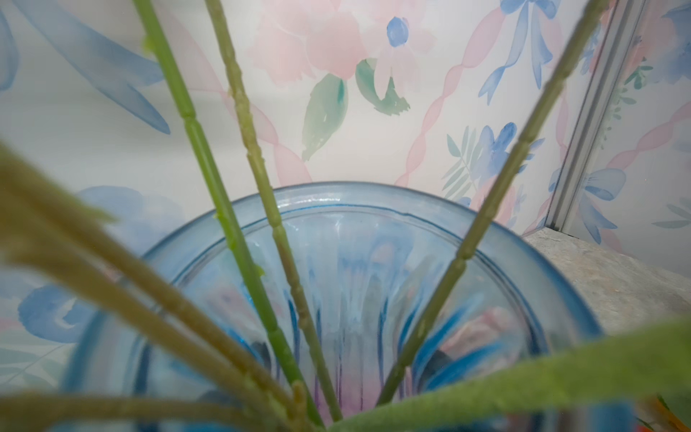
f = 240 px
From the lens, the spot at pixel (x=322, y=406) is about 0.065 m away.
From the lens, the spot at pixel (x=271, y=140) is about 0.250 m away.
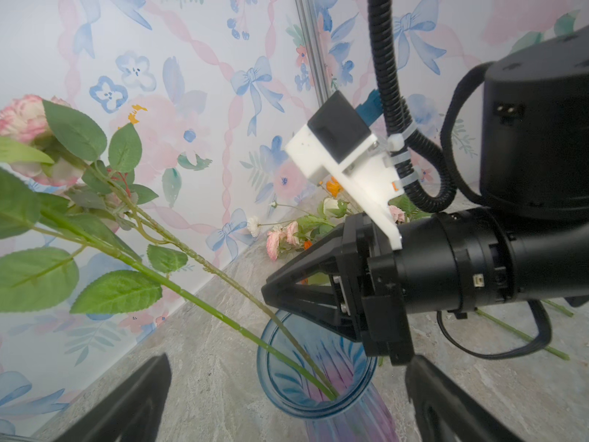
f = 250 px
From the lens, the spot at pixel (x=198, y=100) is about 0.612 m away.
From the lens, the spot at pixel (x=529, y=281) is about 0.135 m away.
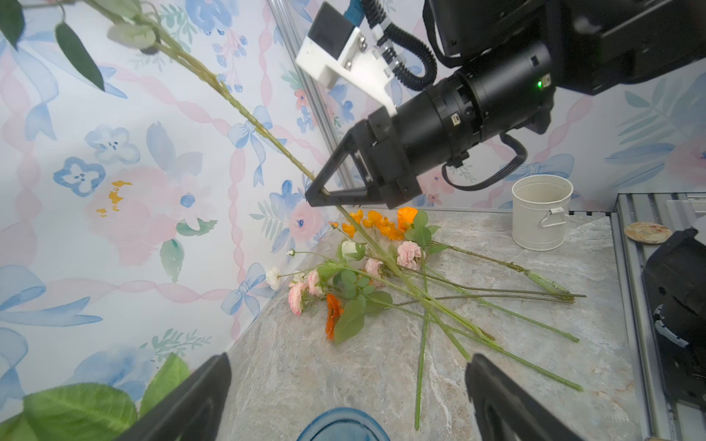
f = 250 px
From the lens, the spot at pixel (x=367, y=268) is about 0.593 m away.
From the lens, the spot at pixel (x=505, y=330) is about 0.425 m away.
